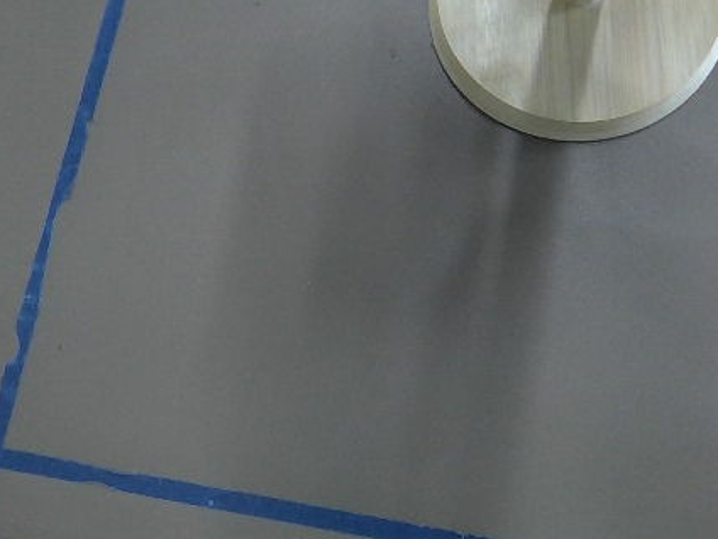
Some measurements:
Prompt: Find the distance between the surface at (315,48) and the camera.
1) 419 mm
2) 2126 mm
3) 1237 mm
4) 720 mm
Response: 1) 419 mm

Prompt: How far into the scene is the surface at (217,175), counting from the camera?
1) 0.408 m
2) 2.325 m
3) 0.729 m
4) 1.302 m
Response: 1) 0.408 m

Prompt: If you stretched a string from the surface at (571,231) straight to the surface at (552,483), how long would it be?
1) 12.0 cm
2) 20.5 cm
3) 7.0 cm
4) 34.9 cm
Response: 1) 12.0 cm

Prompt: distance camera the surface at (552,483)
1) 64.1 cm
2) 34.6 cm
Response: 2) 34.6 cm

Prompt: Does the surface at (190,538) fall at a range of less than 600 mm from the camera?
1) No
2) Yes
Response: 2) Yes

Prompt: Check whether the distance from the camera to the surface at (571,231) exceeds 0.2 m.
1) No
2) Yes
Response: 2) Yes

